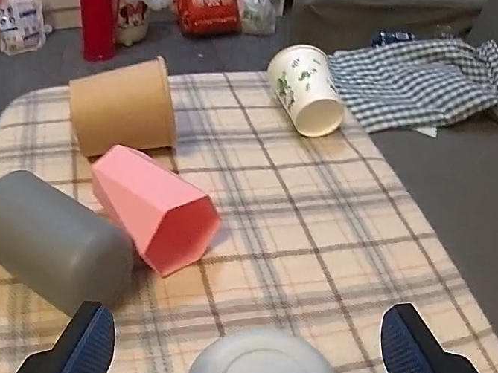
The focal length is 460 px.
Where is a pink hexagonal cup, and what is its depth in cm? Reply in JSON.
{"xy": [170, 221], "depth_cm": 30.2}
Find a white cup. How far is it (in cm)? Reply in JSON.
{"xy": [298, 73], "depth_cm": 46.1}
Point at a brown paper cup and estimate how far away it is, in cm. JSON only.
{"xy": [124, 107], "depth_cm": 37.7}
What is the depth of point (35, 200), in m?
0.282
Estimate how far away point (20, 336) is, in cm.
27.6
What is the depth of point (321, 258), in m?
0.359
